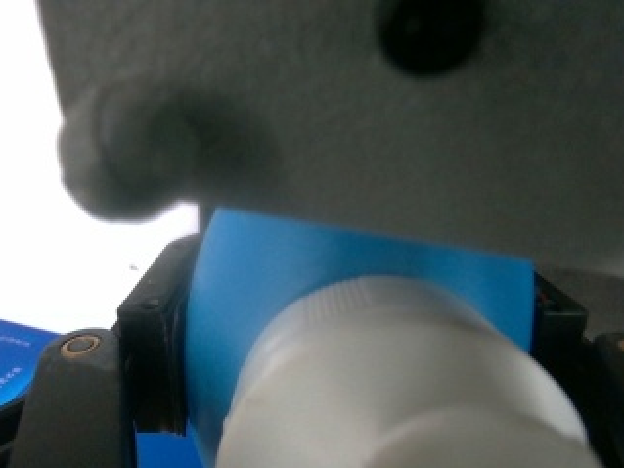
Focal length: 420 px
Of the white ribbed cap @ (400, 390) and the surface at (186, 282), the one farther from the camera is the surface at (186, 282).
Seen from the camera, the surface at (24, 290) lies at a depth of 35.5 cm.
From the look of it, the surface at (155, 339) is 8.5 cm from the camera.
Given the surface at (366, 251) and the surface at (355, 412), the farther one from the lens is the surface at (366, 251).
